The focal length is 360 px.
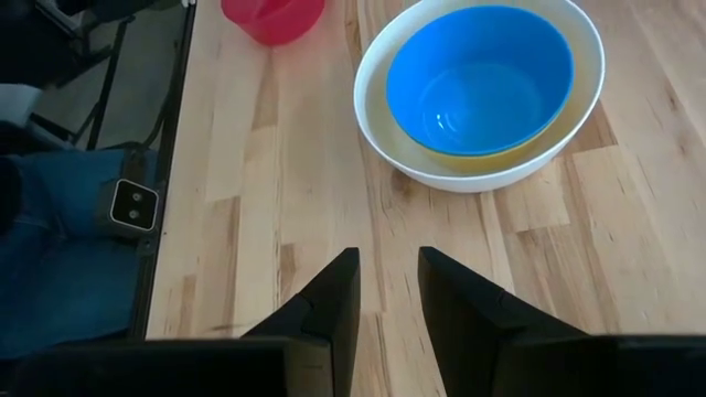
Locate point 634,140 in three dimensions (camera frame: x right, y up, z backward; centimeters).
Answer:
(18.8, 4.1, -24.3)

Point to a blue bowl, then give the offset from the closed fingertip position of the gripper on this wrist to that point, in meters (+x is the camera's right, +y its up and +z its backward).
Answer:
(480,76), offset (0.083, 0.115, -0.169)

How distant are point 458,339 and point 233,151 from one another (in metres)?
0.341

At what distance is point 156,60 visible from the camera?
2.087m

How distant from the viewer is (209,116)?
0.401 m

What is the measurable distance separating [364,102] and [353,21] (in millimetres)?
162

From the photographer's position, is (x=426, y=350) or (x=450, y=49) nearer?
(x=426, y=350)

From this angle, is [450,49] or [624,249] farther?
[450,49]

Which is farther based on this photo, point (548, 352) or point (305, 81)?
point (305, 81)

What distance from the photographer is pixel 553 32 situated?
0.225m

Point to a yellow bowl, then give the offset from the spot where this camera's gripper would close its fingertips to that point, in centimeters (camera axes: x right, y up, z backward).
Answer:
(410, 140), offset (2.4, 6.0, -13.6)

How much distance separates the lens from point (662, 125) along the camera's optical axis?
9.47 inches

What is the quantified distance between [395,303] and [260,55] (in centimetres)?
31.6

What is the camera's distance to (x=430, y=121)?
0.280m

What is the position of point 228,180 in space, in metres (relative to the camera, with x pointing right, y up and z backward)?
(-0.131, 0.020, -0.356)

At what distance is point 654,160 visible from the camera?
235mm

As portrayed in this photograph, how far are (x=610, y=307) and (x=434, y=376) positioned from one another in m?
0.116

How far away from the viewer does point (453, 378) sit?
78 mm

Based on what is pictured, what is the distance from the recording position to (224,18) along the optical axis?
461mm
